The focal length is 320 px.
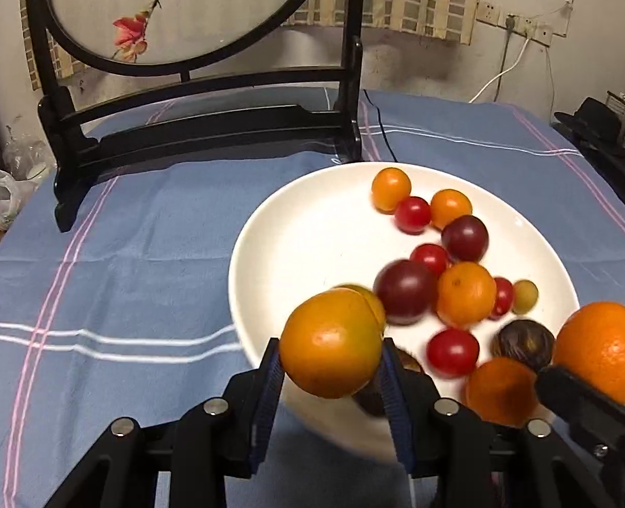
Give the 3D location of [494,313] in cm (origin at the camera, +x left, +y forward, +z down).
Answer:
(-12.4, 18.6, 4.0)

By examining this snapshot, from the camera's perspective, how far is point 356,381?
0.320ft

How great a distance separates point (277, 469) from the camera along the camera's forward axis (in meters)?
0.139

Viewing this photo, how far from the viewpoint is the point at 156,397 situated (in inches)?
6.48

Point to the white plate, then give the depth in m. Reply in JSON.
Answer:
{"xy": [293, 240], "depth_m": 0.237}

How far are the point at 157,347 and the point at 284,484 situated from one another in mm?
121

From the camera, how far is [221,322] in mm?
201

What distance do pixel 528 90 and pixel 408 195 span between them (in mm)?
1090

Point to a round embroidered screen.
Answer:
(197, 4)

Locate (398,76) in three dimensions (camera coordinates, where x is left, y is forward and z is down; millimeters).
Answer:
(-274, 893, -587)

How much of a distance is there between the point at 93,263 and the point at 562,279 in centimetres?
40.2

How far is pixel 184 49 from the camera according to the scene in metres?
0.244

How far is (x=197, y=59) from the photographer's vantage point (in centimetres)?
25.4

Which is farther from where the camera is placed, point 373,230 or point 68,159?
point 68,159

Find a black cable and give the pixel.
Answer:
(388, 146)

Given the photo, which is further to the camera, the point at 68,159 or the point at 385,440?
the point at 68,159

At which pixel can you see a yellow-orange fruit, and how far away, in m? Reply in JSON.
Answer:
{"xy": [329, 342], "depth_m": 0.096}

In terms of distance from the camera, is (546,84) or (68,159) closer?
(68,159)

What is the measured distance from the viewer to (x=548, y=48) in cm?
72.8

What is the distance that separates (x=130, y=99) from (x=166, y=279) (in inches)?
8.07

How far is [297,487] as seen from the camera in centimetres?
13.2
